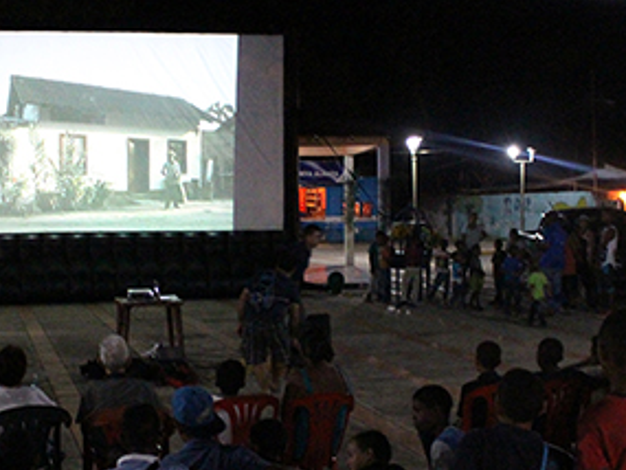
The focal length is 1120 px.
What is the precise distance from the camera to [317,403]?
6534mm

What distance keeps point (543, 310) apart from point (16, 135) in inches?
373

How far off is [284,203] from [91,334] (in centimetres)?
633

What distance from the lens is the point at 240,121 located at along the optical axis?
20.4 metres

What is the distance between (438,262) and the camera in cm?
1956

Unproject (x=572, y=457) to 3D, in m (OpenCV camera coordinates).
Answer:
(0.81, 0.70, 3.52)

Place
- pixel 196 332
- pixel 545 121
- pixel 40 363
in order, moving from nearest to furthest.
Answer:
1. pixel 40 363
2. pixel 196 332
3. pixel 545 121

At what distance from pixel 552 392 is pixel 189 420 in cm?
279

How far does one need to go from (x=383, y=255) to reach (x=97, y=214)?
5218 millimetres

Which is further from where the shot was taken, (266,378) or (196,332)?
(196,332)

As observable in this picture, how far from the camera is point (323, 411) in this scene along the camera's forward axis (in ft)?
21.5

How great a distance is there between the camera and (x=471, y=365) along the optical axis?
12324mm

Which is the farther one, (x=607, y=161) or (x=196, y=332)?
(x=607, y=161)

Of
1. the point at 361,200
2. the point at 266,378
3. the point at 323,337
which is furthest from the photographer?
the point at 361,200

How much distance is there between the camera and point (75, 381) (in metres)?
11.3

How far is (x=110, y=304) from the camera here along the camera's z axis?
66.9ft

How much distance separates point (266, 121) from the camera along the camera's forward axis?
2050cm

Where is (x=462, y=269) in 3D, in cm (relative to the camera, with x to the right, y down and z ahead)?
(247, 57, 1866)

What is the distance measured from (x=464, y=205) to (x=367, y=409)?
3317 centimetres

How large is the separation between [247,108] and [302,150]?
6.97m

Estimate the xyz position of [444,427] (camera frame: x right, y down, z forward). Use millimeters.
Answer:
(633, 924, 5366)

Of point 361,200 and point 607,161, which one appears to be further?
point 607,161

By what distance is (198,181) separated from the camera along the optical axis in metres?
20.3
